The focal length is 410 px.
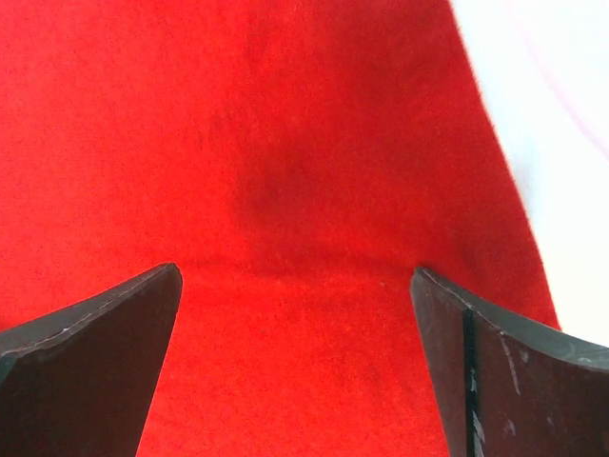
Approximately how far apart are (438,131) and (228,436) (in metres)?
0.188

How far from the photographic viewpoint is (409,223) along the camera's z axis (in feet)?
0.482

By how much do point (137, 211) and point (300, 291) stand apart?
8.8 cm

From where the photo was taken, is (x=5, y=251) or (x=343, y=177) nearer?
(x=343, y=177)

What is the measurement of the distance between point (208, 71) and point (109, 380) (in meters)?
0.115

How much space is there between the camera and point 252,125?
15.9 cm

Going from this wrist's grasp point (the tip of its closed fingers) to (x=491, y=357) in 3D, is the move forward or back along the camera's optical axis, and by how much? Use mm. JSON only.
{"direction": "back", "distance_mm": 62}

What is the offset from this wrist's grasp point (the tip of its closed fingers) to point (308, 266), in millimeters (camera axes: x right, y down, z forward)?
(4, -2, 19)

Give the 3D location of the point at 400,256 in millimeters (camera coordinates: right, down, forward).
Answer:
(36, 10, 152)

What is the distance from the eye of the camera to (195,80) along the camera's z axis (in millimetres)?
163

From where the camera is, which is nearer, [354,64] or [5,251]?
[354,64]

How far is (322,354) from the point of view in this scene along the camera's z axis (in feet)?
0.588

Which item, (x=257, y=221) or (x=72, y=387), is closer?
(x=72, y=387)

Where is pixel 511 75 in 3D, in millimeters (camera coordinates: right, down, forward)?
(63, -47, 122)

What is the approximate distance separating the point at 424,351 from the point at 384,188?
60 millimetres

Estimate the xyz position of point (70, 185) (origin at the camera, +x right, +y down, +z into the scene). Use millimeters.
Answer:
(-119, -22, 209)

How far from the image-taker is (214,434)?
0.733ft

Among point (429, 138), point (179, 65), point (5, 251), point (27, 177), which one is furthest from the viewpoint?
point (5, 251)

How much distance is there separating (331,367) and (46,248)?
0.174 meters

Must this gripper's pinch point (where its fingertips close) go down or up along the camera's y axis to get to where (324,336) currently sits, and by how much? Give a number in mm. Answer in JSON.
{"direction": "down", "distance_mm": 29}

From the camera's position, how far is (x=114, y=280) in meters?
0.217

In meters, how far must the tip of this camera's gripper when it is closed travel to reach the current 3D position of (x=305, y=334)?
0.042

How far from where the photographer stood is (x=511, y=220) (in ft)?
0.438

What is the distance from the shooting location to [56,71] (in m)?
0.191

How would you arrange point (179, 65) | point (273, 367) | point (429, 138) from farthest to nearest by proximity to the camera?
1. point (273, 367)
2. point (179, 65)
3. point (429, 138)

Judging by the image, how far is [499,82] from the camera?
4.88 inches
